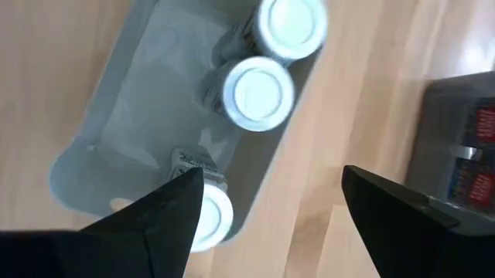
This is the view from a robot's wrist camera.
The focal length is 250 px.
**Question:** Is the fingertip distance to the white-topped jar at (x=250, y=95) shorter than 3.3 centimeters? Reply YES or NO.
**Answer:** NO

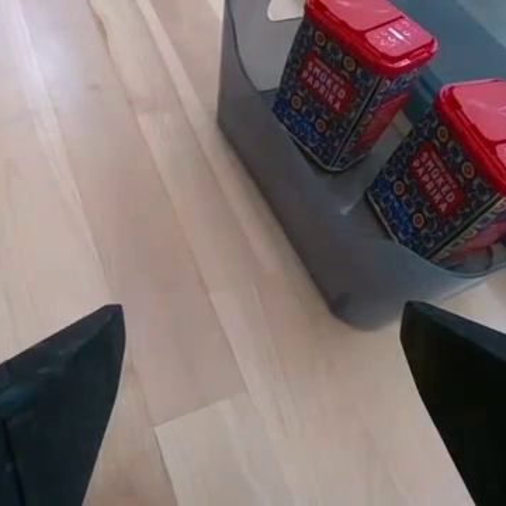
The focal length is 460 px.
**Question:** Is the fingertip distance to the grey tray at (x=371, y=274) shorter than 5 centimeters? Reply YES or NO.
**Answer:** NO

